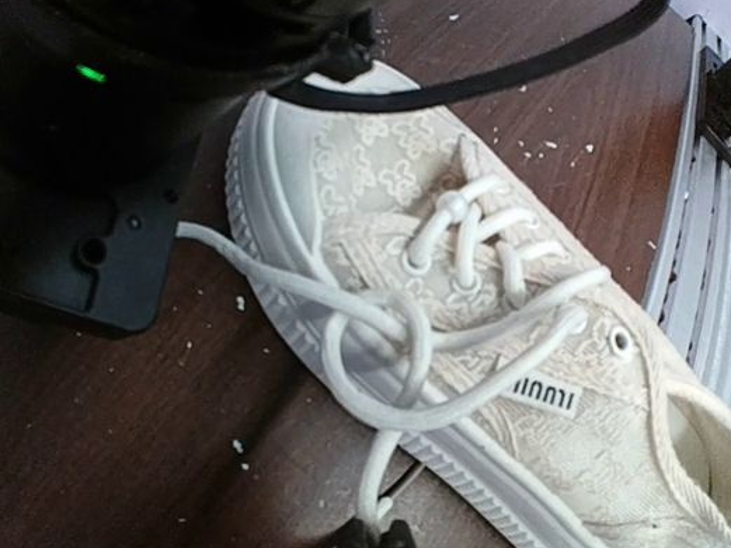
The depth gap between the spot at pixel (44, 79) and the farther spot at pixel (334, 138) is ninety-four millimetres.
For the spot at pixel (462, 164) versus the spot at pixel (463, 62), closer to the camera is the spot at pixel (462, 164).
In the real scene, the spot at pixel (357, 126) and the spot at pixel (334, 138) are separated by twelve millimetres, point to point.
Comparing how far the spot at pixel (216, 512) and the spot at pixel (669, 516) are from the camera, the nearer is the spot at pixel (669, 516).
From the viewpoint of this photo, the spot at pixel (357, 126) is one hundred fifty-two millimetres away.
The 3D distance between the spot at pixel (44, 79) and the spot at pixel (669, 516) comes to one hundred seventy-seven millimetres.
